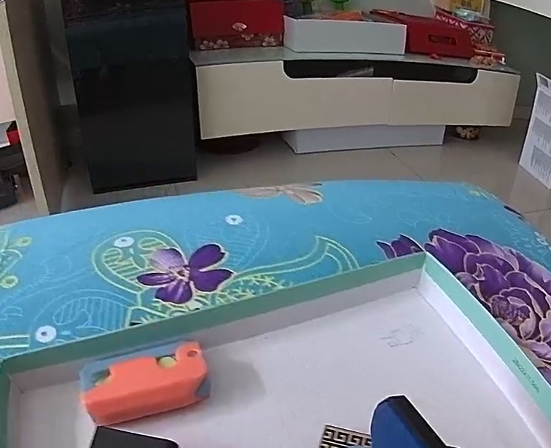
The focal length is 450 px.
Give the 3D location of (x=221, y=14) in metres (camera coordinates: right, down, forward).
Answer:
(-0.139, -0.662, 1.291)

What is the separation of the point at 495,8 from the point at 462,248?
1894mm

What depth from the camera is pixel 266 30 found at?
1.364 meters

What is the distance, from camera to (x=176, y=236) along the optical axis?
350mm

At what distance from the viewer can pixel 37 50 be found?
101.3 cm

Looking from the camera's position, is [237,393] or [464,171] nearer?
[237,393]

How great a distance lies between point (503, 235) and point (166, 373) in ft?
1.083

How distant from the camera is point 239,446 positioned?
0.209m

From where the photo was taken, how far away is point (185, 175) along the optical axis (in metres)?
1.309

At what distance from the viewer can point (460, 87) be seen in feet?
4.971

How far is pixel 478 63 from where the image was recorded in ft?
5.067

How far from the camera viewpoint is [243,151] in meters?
1.507

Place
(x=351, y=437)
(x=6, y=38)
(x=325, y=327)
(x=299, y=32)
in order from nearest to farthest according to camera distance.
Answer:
(x=351, y=437) < (x=325, y=327) < (x=6, y=38) < (x=299, y=32)

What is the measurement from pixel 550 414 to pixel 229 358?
201mm

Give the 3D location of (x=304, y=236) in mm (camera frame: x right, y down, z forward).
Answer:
(23, 10, 360)

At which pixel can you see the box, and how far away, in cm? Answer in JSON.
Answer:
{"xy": [501, 346], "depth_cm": 24.8}

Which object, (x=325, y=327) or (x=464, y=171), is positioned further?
(x=464, y=171)

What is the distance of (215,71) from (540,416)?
1.173 m
